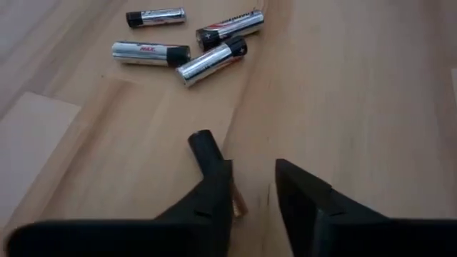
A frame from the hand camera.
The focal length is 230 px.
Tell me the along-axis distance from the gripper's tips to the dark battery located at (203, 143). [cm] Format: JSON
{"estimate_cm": 2.0}
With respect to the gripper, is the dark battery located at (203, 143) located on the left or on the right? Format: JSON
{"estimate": "left"}
